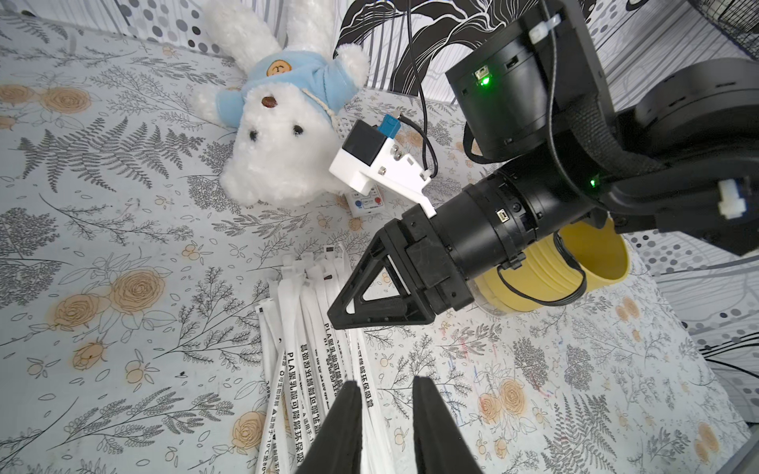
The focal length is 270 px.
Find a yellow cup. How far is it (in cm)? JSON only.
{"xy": [544, 279], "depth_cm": 28.4}
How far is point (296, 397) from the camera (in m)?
0.25
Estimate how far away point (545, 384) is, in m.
0.36
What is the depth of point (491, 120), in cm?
15.9
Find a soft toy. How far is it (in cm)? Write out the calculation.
Location: (299, 86)
Opposite edges: (192, 102), (346, 102)
Span in pixels = 346 - 192 = 154 px
Actual span ~ 18.8 cm
Distance = focal length * actual span / span in pixels = 270 * 18.8 / 154 = 33.0 cm
